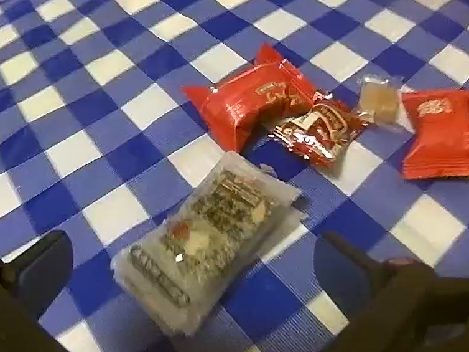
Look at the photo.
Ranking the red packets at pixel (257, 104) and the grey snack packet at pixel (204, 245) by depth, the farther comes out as the red packets.
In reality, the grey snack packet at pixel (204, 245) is 4.1 centimetres wide.
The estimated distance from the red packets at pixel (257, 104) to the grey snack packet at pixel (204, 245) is 8.2 centimetres.
